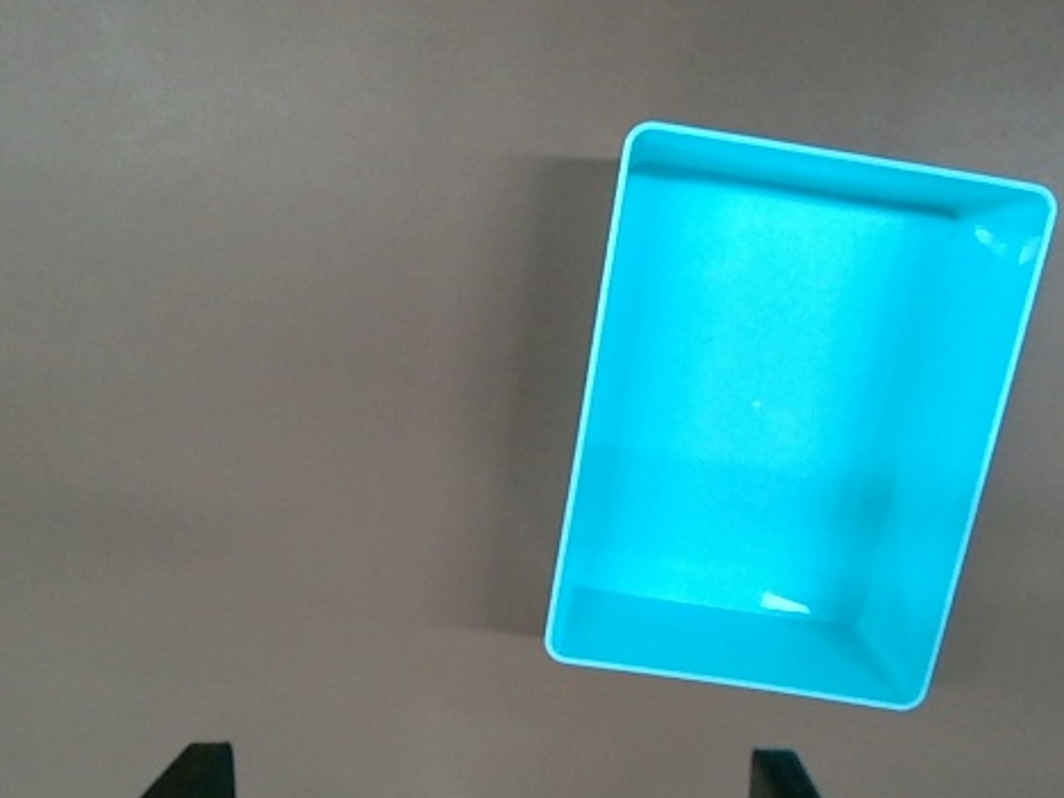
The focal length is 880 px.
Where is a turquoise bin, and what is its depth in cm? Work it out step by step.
Pixel: (812, 312)
Edges: (587, 388), (991, 453)
Size in pixels = √((991 - 587)² + (453 - 388)²) = 409 px
Physical size ≈ 25.5 cm
Depth = focal length · physical size / size in pixels = 880 · 25.5 / 409 = 54.9 cm
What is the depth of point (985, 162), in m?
0.568
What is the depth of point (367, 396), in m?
0.609
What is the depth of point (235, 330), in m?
0.600
